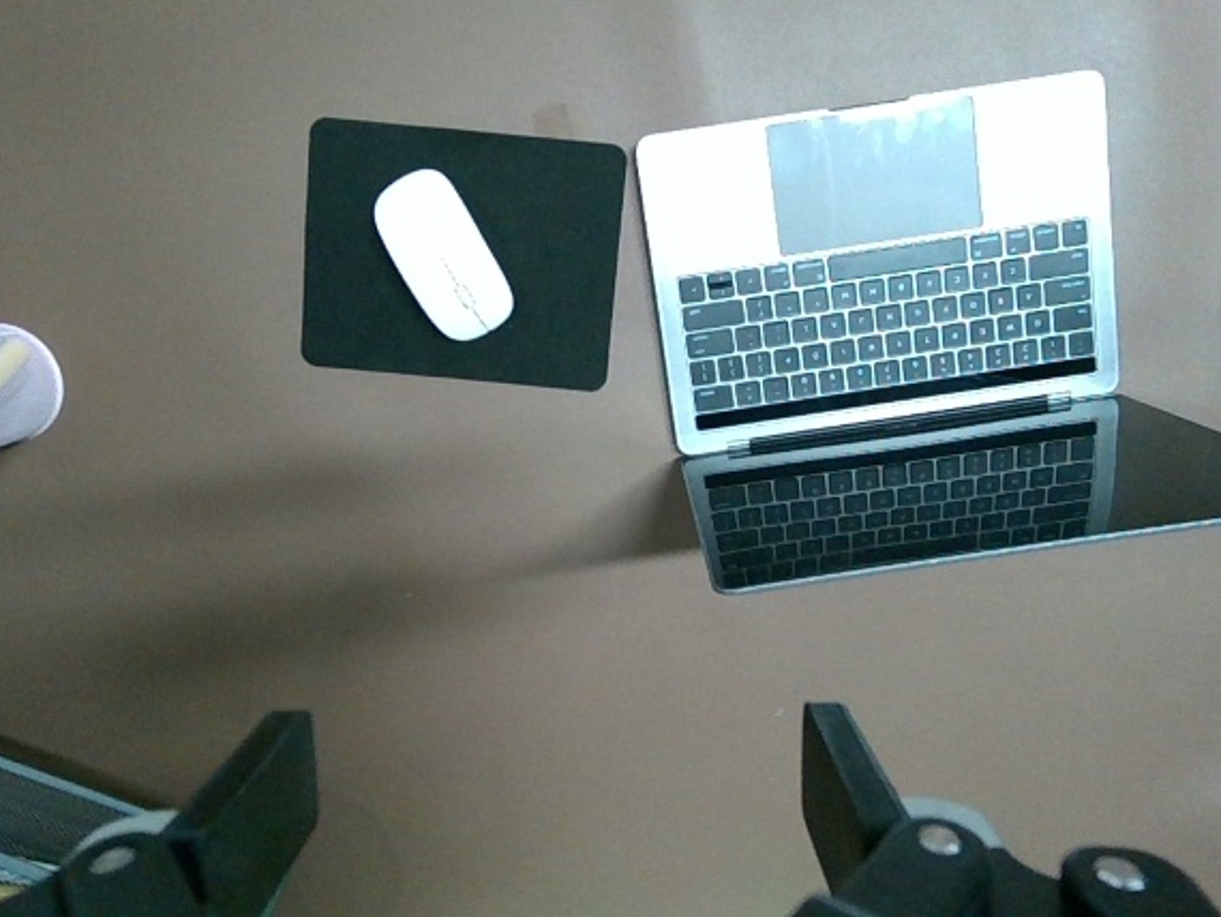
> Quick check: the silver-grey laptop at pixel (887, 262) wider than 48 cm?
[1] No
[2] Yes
1
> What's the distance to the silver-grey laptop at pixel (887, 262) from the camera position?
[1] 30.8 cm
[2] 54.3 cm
2
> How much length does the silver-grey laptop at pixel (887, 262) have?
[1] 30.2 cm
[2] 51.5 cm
1
